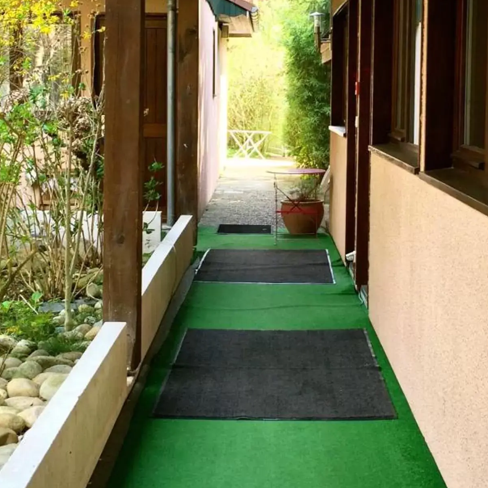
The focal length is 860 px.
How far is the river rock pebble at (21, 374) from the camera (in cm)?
378.3
